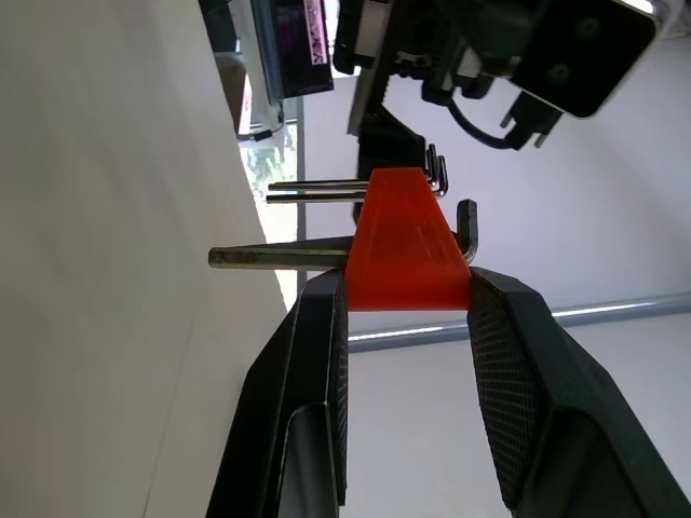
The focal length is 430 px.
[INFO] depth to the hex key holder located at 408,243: 10.6 cm
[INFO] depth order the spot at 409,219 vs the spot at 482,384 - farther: The spot at 409,219
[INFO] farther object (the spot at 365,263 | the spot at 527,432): The spot at 365,263
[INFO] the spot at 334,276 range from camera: 9.3 cm
